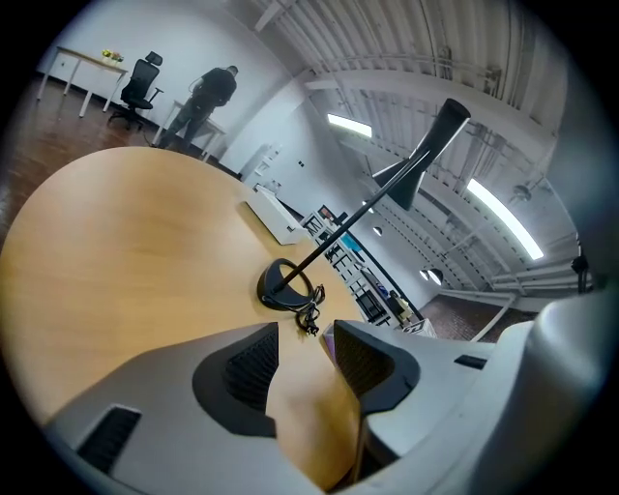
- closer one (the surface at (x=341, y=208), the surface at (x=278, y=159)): surface at (x=278, y=159)
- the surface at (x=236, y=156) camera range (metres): 2.7
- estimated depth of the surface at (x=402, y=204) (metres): 0.3
